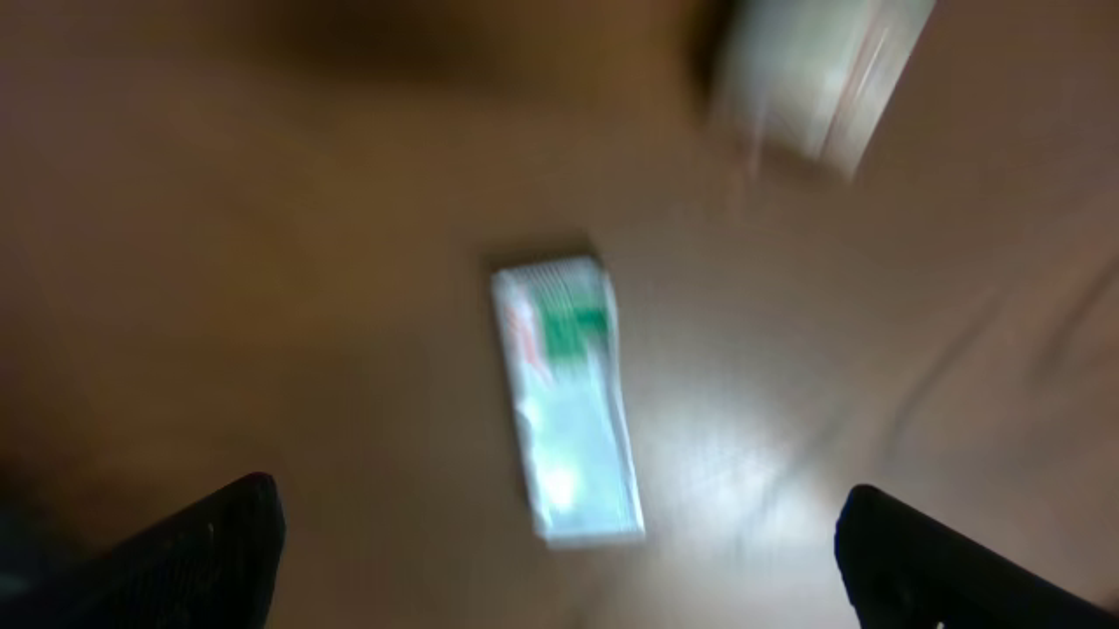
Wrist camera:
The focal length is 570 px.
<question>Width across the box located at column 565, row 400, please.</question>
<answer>2.2 in.</answer>
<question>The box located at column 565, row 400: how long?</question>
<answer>6.1 in.</answer>
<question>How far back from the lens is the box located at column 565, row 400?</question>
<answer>11.0 in.</answer>
